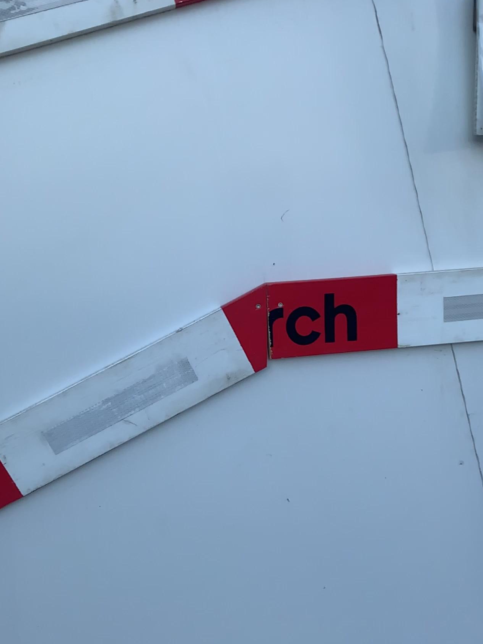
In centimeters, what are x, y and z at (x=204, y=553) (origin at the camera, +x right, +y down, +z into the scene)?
(-8, 47, 125)

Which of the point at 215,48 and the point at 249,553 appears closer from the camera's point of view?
the point at 215,48

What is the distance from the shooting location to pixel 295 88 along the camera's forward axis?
1.12m

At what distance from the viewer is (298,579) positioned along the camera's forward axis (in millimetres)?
1291

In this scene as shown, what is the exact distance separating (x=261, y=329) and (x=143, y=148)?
397 millimetres

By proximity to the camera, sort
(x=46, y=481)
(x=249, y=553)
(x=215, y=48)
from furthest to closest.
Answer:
1. (x=249, y=553)
2. (x=46, y=481)
3. (x=215, y=48)

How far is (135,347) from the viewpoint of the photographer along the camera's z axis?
1160 millimetres

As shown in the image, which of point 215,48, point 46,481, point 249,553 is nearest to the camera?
point 215,48

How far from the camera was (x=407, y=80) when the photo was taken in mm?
1141

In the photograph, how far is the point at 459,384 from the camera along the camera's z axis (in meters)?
1.27

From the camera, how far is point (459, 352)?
125 centimetres

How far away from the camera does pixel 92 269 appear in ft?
3.69

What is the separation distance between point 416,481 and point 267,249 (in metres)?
0.59

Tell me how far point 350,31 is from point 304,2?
10cm

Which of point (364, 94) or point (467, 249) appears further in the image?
point (467, 249)

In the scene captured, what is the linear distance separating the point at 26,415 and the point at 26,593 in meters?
0.38

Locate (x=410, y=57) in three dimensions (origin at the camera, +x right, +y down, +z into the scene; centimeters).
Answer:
(32, -49, 113)

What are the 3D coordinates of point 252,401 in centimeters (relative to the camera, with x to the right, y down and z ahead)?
(2, 16, 120)

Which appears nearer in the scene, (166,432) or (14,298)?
(14,298)

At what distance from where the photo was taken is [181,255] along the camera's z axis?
114 cm

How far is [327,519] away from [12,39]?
1.08 metres

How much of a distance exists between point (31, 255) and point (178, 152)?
1.07 ft

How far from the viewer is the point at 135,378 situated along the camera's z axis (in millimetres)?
1147
